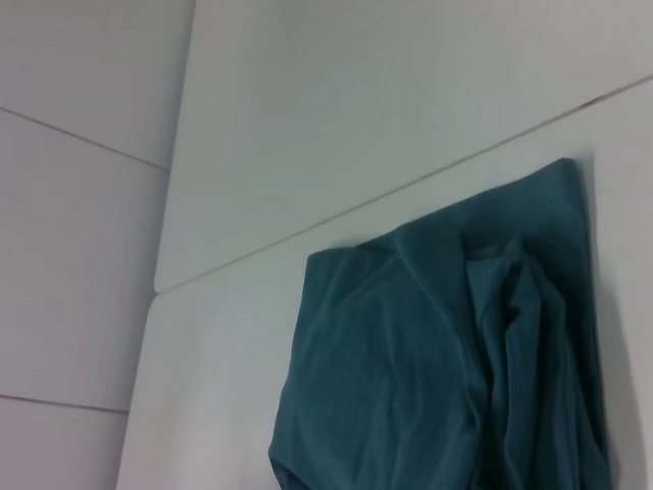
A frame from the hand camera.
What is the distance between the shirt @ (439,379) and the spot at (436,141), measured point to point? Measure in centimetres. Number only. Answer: 21.6
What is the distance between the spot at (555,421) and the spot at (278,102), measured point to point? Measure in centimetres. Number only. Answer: 54.3
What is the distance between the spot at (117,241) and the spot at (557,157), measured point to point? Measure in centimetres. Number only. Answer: 77.2
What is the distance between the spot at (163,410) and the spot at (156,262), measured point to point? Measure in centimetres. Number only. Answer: 30.8
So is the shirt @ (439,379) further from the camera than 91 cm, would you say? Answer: no
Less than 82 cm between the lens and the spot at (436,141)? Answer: yes
